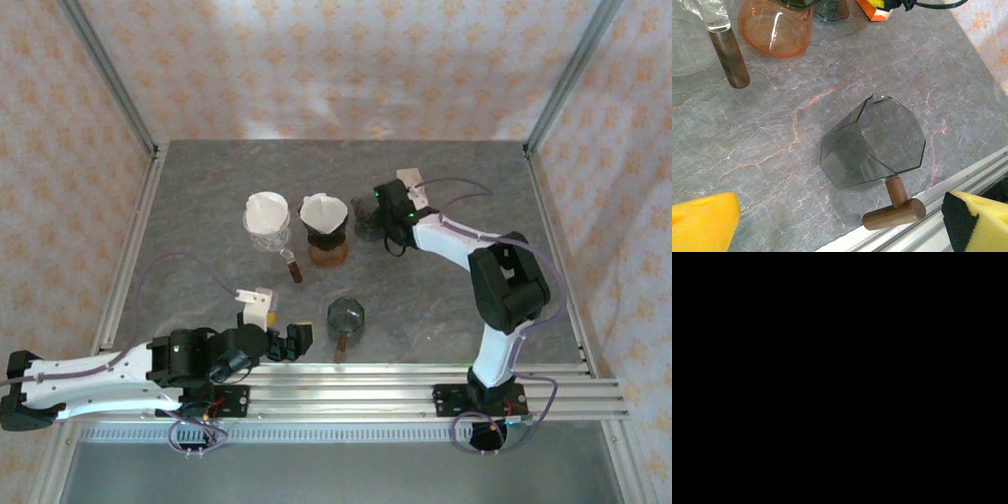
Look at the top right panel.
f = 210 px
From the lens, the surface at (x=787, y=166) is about 10 inches away.
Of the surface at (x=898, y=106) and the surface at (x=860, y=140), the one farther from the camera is the surface at (x=898, y=106).
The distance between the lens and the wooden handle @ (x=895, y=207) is 8 inches.
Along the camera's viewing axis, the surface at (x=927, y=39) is 20 inches out.
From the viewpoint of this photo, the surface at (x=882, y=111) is 8 inches away.
